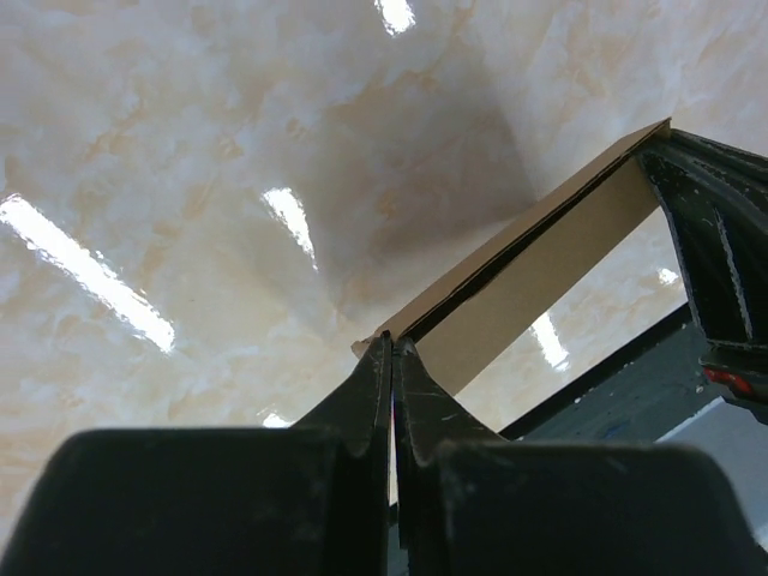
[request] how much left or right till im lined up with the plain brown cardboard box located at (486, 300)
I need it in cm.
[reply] right: 3.2cm
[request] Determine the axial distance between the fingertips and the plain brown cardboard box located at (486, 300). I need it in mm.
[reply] approximately 19mm
